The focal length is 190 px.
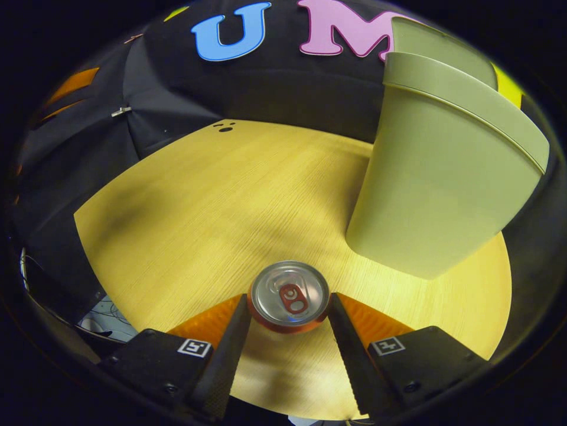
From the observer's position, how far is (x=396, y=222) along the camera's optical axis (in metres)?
0.189

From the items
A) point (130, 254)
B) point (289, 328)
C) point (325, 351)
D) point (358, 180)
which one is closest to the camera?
point (289, 328)

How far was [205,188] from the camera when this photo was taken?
0.373 m

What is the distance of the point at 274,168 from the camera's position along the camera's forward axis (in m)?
0.417

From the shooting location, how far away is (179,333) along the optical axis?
0.242 feet

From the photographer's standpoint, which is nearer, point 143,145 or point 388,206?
point 388,206

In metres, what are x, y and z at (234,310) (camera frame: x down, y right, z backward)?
(0.077, -0.035, -0.115)

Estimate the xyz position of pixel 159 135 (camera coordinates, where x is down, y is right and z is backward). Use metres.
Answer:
(-0.419, -0.582, -0.680)

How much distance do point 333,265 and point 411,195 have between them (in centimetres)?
14.3

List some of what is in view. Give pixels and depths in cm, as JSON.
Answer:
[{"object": "bin", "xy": [441, 177], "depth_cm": 12.3}, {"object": "pop can", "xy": [289, 294], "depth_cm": 11.9}]

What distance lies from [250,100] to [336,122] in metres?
0.327

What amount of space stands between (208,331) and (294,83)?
25.32 inches

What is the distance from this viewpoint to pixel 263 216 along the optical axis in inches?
12.16

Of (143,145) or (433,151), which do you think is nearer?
(433,151)

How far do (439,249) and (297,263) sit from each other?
0.185 meters

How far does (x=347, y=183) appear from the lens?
1.234ft

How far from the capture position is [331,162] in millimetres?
437

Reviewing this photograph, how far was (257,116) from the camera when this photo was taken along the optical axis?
653 millimetres
